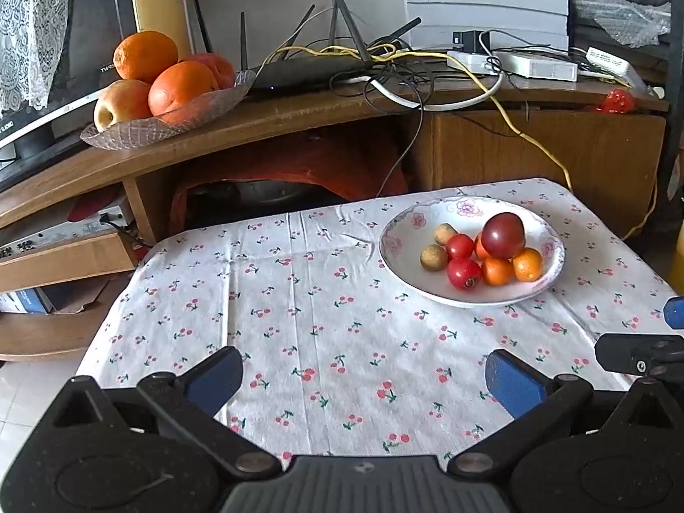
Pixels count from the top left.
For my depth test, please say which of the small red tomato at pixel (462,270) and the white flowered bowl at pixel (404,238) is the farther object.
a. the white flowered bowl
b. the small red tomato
a.

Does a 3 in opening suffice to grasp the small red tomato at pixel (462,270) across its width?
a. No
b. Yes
b.

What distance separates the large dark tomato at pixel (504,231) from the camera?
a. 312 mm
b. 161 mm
a.

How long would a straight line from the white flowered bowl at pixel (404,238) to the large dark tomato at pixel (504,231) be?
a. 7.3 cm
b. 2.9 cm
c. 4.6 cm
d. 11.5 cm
d.

